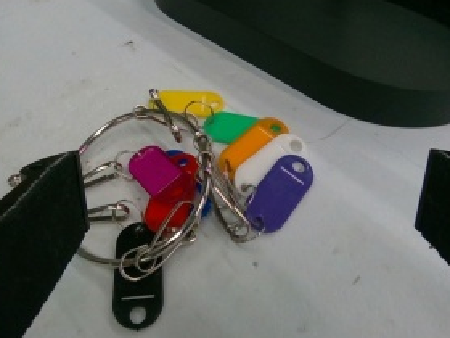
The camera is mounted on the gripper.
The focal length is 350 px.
Question: Is the purple tag @ [285, 184] or the yellow tag @ [203, 102] the nearer one?
Answer: The purple tag.

Question: Measure the width of the magenta tag @ [163, 177] from the image. Use centimeters.
Answer: 1.8cm.

Question: Looking at the purple tag @ [285, 184], how wide is it in centimeters?
Answer: 2.1cm.

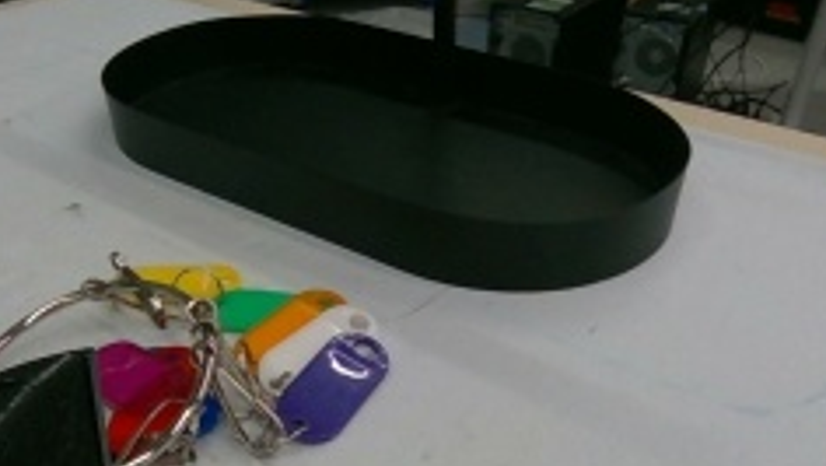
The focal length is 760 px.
Question: Is the tray @ [477, 166] or the yellow tag @ [201, 282] the nearer one?
Answer: The yellow tag.

